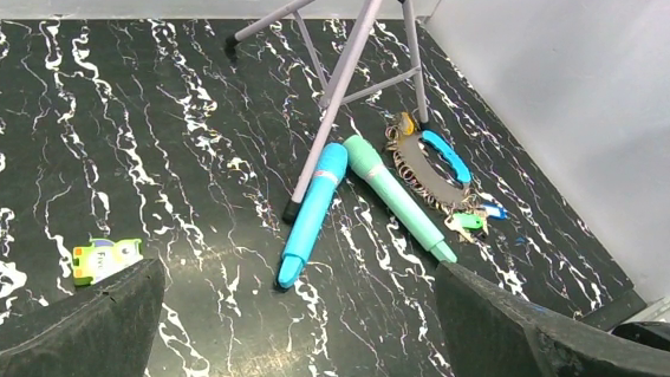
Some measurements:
Where does the green toy at pixel (x=104, y=258) sit laterally compared with the fingertips?
left: 21.1 cm
how far in front of the tool tip is the green toy at pixel (x=104, y=258), along the approach
19.7 cm
